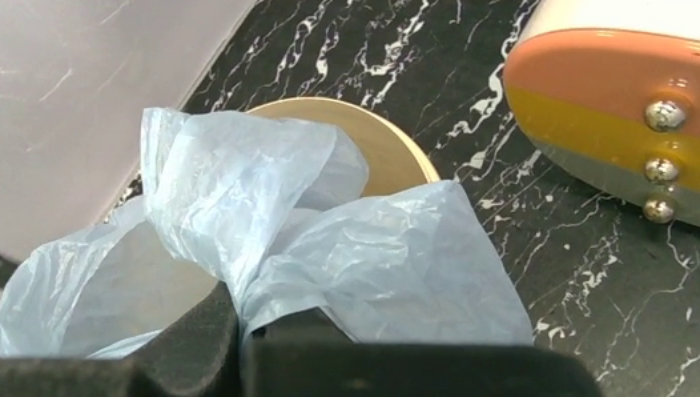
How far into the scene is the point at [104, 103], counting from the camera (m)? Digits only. 0.785
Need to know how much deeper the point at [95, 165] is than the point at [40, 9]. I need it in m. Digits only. 0.155
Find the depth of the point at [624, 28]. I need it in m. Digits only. 0.314
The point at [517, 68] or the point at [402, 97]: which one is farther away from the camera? point at [402, 97]
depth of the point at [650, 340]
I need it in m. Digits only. 0.484
